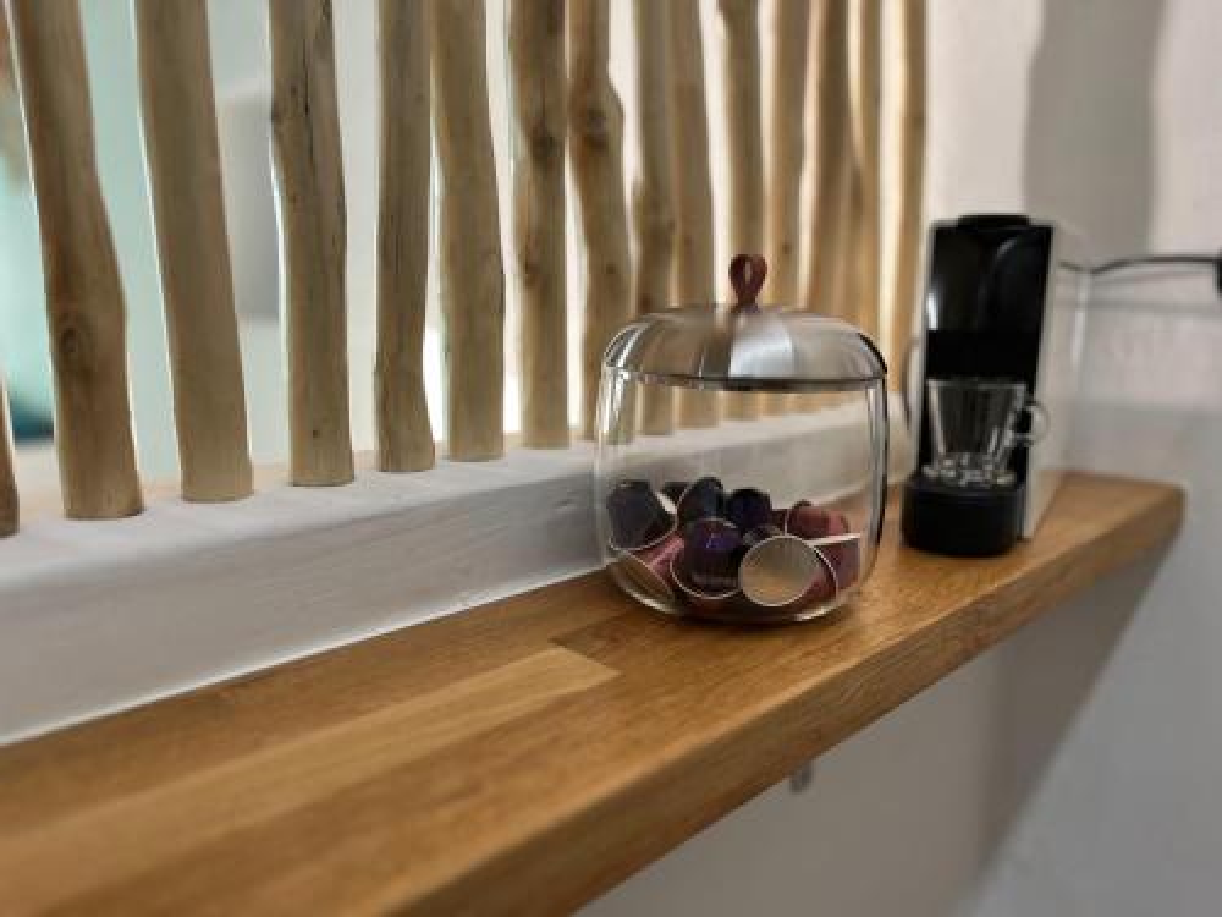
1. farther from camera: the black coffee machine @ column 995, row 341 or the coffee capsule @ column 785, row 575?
The black coffee machine.
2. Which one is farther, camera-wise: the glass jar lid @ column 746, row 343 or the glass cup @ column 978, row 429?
The glass cup.
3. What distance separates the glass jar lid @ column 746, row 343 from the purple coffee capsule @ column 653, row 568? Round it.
4 in.
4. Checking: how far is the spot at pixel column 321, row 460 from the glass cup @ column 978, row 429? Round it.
14 in.
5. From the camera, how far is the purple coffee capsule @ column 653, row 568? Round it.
23 in.
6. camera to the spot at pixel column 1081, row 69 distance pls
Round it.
33 in.
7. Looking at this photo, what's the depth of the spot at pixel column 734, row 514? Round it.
23 in.
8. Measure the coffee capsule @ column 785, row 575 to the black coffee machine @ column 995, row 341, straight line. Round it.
9 in.
